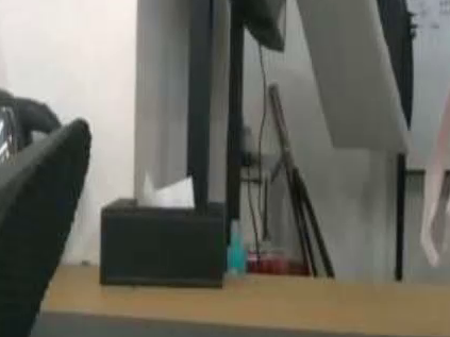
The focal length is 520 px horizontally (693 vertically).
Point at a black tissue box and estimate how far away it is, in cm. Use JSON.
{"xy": [152, 247], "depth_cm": 84.8}
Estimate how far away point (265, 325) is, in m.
0.709
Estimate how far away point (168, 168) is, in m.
1.145
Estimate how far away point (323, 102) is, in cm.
224.4
